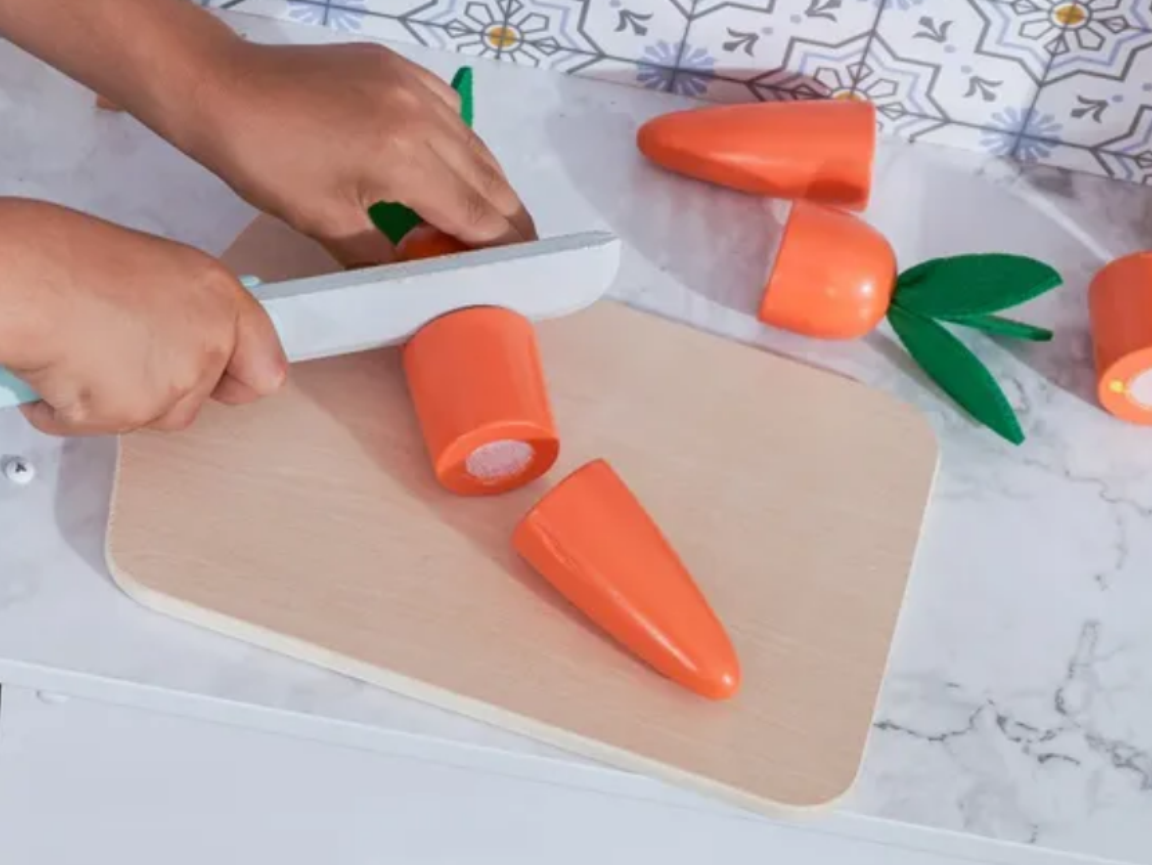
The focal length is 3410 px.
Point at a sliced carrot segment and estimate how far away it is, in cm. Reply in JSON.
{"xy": [628, 579], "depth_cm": 81.4}
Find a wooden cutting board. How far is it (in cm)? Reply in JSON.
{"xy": [477, 616], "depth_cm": 81.7}
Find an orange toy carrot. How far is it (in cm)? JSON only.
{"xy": [914, 302], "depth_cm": 90.9}
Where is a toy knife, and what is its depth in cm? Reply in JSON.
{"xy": [317, 314], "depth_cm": 83.5}
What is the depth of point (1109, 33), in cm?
95.9
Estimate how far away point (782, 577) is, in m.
0.84
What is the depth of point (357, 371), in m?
0.87
